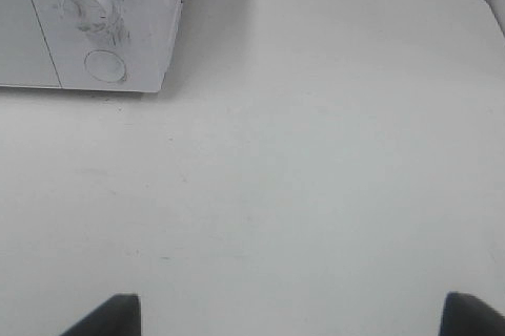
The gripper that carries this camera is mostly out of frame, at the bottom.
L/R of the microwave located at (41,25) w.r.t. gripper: left
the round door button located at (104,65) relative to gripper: left 16.2 cm, up 1.1 cm and forward 39.3 cm
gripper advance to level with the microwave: 37.4 cm
